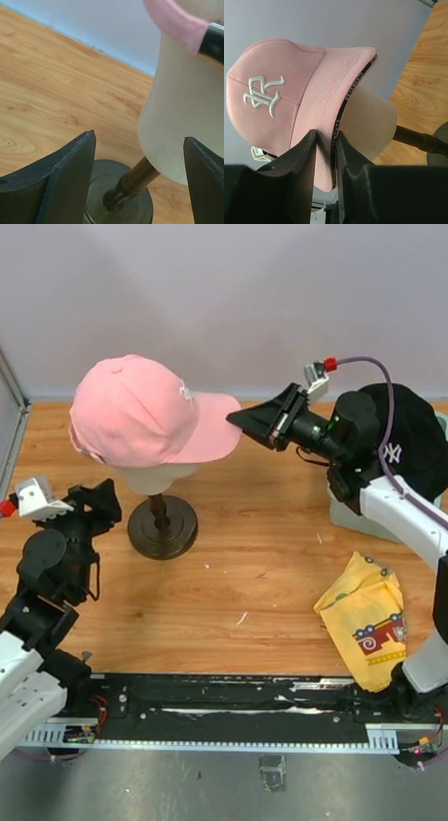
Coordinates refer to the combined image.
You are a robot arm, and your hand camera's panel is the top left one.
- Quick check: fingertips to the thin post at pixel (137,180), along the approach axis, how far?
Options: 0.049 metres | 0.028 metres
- 0.049 metres
